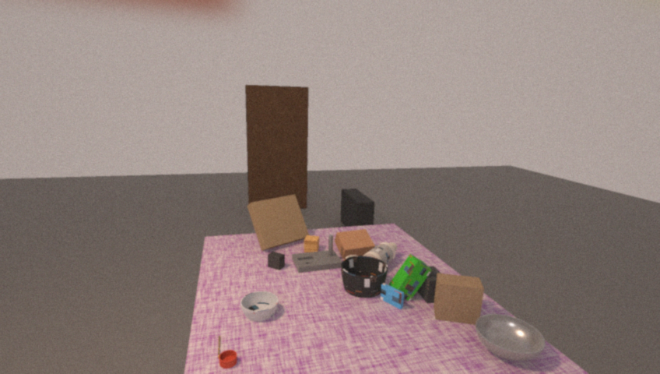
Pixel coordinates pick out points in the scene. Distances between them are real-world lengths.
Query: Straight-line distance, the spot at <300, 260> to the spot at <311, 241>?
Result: Approximately 84 millimetres
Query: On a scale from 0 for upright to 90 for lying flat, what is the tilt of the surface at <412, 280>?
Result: Approximately 0°
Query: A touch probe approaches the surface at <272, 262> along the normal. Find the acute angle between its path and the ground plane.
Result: Approximately 0°
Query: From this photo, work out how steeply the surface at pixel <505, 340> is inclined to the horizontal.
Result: Approximately 1°
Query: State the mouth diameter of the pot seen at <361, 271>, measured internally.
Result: Approximately 109 millimetres
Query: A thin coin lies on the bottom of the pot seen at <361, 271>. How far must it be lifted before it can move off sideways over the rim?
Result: Approximately 54 millimetres
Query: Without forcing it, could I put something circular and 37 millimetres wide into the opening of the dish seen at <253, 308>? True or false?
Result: True
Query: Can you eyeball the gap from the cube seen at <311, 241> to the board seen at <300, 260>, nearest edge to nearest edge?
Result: Approximately 21 millimetres
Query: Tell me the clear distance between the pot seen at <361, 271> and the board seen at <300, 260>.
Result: Approximately 64 millimetres
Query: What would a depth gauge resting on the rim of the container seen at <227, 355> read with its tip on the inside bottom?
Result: Approximately 11 millimetres
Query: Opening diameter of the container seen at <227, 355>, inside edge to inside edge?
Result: Approximately 27 millimetres
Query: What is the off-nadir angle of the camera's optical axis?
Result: Approximately 76°
